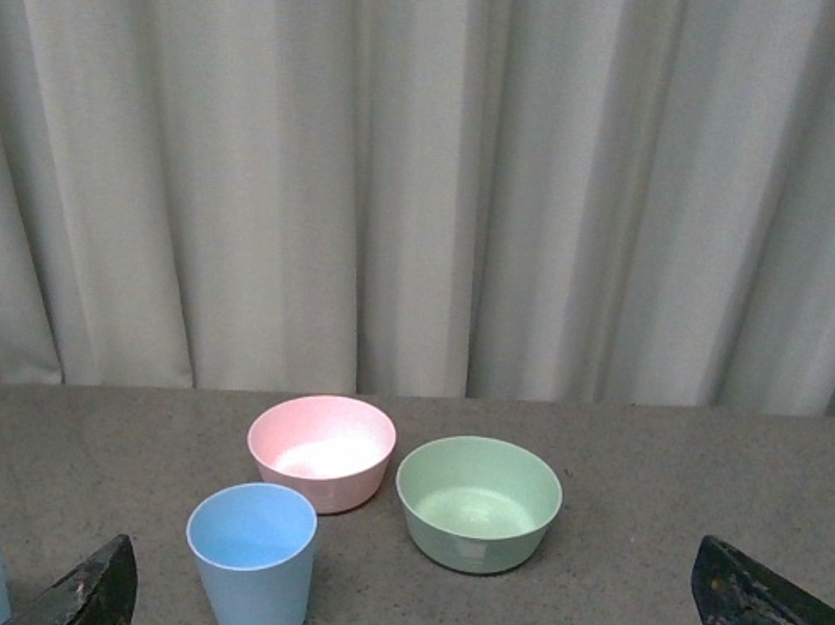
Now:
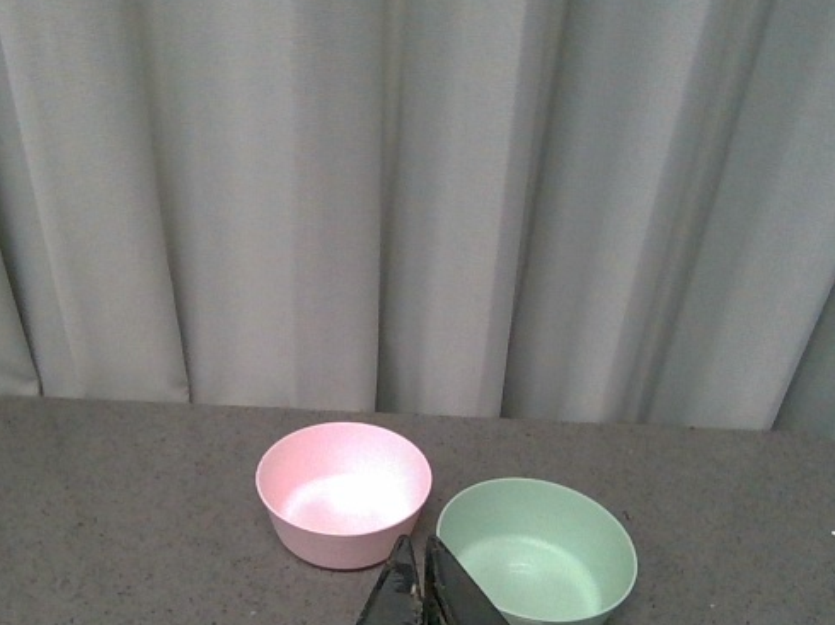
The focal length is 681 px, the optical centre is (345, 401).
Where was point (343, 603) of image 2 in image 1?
[321, 539]
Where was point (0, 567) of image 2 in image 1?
[33, 515]
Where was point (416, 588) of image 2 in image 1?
on the gripper
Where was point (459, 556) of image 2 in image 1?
[419, 502]
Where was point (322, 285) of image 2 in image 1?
[306, 281]
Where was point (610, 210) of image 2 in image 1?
[551, 214]
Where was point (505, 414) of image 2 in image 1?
[469, 395]
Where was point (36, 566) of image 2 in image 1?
[63, 513]
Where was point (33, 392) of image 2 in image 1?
[56, 381]
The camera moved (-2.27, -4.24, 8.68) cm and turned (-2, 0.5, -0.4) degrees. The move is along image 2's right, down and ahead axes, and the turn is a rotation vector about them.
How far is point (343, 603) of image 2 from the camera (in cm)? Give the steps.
Match in image 1: (321, 539)
Lens distortion: small
With the camera's turn undone = (321, 539) rotated by (2, -0.5, 0.4) degrees = (314, 514)
Parallax in y = 514 − 603 = -89 px
Pixels from centre = 514 − 401 = 113 px
Depth = (focal length × move down − pixels from centre × move ahead) ÷ parallax = (681 × (-4.24) − 113 × 8.68) ÷ (-89) = (-2887.44 − 980.84) ÷ (-89) = -3868.28 ÷ (-89) = 43.5 cm
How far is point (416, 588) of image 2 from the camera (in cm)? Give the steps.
Match in image 1: it moves with the camera, so can't triangulate
Estimated depth ≈ 8.6 cm
